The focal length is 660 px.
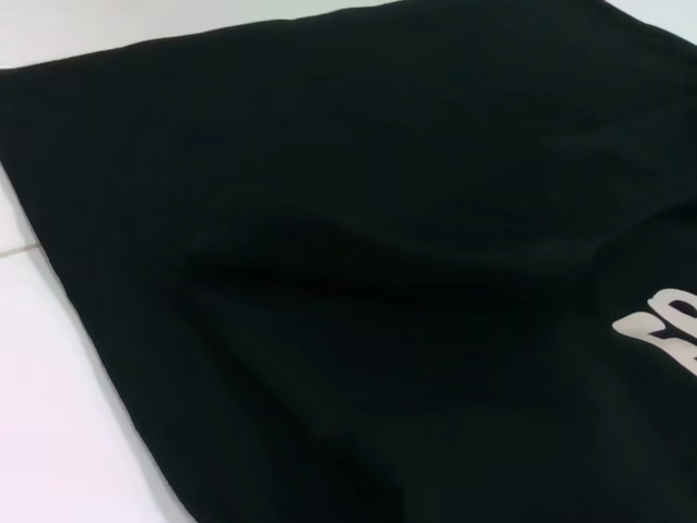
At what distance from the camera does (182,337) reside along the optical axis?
0.867 feet

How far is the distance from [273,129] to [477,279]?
158mm

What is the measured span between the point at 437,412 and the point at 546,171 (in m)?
0.185

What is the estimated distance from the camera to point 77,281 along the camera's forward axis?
0.922 ft

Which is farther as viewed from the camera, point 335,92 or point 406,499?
point 335,92

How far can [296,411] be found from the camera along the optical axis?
0.240 m

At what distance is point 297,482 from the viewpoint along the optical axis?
0.222m

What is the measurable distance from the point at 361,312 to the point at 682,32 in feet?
1.492

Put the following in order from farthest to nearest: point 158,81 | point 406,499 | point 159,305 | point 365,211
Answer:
point 158,81 → point 365,211 → point 159,305 → point 406,499

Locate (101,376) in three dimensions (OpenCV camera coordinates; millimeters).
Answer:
(-89, 41, 248)

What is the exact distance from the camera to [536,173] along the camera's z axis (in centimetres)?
37.5

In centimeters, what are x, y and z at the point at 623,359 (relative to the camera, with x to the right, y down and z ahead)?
(11.8, 3.9, 28.0)

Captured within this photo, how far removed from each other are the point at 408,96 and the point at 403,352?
0.711ft

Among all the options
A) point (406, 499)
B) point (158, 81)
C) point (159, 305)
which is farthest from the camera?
point (158, 81)

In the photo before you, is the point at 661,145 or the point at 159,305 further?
the point at 661,145

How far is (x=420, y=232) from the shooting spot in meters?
0.327

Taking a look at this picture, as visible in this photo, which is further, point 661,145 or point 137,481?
point 661,145

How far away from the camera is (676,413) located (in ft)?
0.858

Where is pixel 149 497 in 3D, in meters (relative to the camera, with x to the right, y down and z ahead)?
(-0.062, 0.075, 0.216)

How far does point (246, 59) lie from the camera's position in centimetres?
44.6

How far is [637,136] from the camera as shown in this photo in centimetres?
41.8

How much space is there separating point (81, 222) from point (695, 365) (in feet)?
0.907

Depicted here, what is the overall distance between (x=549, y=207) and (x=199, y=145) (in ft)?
0.628
